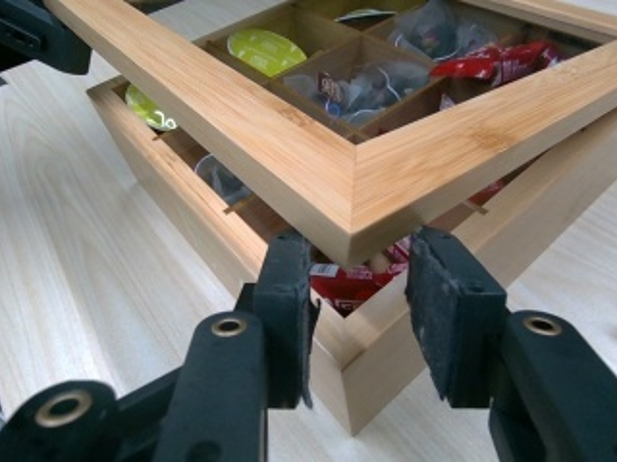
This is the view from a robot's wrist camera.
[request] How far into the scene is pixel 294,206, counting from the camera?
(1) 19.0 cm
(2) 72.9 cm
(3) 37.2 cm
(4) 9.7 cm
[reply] (4) 9.7 cm
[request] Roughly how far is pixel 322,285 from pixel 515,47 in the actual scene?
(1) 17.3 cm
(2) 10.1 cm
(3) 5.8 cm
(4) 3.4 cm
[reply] (1) 17.3 cm
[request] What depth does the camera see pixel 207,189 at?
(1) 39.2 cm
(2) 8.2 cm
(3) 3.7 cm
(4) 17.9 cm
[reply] (4) 17.9 cm
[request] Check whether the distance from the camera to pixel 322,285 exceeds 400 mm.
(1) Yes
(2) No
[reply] (2) No
